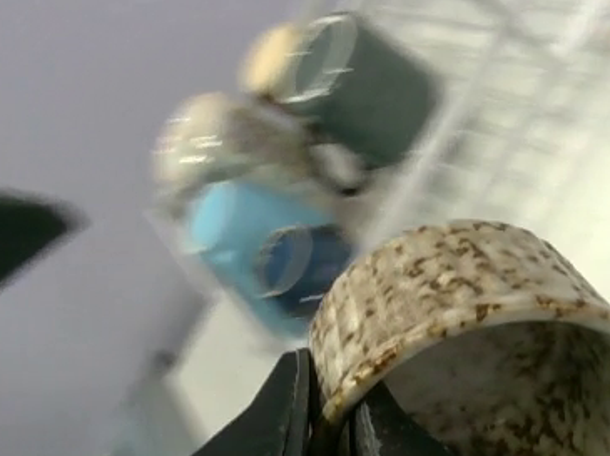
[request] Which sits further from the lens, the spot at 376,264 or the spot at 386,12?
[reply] The spot at 386,12
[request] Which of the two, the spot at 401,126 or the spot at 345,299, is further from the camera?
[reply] The spot at 401,126
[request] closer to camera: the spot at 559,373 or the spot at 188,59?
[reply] The spot at 559,373
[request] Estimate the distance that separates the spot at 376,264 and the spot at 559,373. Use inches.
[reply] 2.1 inches
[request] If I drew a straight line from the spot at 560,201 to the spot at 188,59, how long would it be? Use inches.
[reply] 15.8 inches
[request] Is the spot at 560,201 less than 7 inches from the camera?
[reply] No
